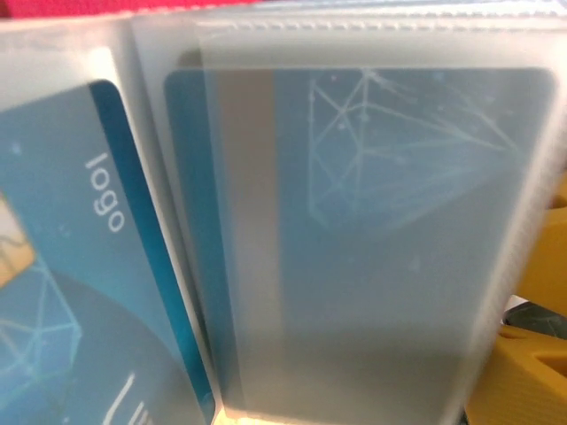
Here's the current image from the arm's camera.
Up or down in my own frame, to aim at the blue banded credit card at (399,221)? up
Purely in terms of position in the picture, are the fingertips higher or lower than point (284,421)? higher
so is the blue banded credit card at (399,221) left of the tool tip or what no
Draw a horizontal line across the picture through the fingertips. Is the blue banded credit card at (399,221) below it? no
